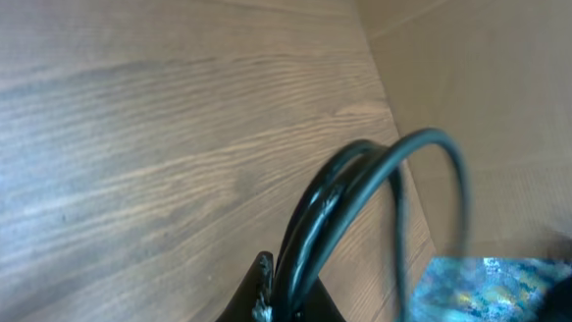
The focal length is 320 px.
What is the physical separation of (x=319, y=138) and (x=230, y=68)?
20.4 cm

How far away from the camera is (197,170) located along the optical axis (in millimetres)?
387

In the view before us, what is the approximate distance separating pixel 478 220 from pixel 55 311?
809 mm

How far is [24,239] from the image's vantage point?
10.27 inches

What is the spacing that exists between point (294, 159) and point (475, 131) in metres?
0.45

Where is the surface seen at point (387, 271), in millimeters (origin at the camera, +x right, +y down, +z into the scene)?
(204, 222, 643)

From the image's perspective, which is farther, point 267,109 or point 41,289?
point 267,109

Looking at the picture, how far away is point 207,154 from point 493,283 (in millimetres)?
774

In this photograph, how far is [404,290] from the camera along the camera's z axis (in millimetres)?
680

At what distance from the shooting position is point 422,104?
754 millimetres

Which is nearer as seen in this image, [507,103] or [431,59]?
[507,103]

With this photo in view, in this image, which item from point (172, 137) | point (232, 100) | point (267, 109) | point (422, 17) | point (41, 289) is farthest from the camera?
point (422, 17)

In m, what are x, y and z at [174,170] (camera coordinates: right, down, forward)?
(-0.128, 0.011, 0.365)

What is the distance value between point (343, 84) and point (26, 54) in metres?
0.53

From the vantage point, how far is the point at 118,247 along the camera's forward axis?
0.31 m

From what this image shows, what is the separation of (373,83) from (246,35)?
39.0 cm

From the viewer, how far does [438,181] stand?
78.3cm

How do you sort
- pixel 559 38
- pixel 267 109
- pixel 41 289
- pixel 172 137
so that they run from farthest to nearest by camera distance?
1. pixel 559 38
2. pixel 267 109
3. pixel 172 137
4. pixel 41 289

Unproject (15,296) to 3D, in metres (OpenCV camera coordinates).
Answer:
(-0.212, 0.106, 0.251)

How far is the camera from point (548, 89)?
0.59 metres

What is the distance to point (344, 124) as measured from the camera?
25.33 inches

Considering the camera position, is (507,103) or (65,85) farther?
(507,103)

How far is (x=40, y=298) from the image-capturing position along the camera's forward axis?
0.855 ft
